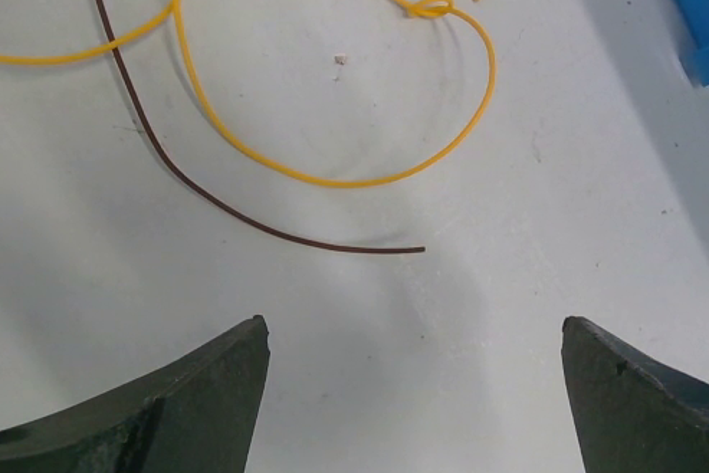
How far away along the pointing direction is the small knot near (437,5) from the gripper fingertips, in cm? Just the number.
12.4
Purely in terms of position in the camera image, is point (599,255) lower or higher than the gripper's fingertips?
higher
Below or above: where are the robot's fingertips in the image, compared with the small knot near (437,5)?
below
